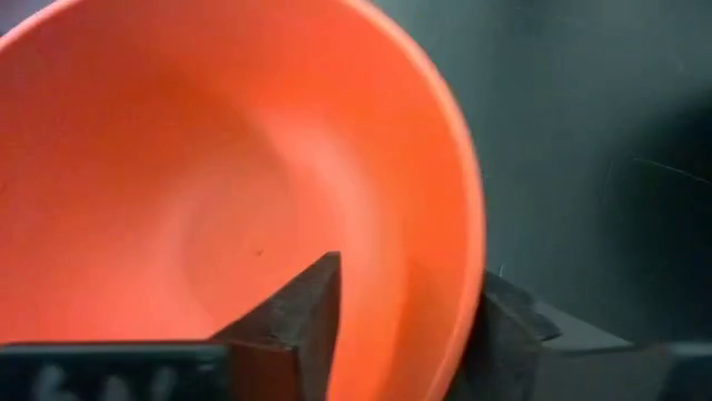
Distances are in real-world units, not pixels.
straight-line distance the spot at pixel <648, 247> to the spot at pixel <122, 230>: 20.7 cm
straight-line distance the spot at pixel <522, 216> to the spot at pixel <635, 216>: 4.4 cm
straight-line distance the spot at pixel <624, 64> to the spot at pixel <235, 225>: 19.2 cm
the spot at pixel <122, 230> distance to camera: 14.3 cm
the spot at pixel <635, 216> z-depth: 14.3 cm
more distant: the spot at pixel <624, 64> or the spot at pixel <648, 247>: the spot at pixel <624, 64>
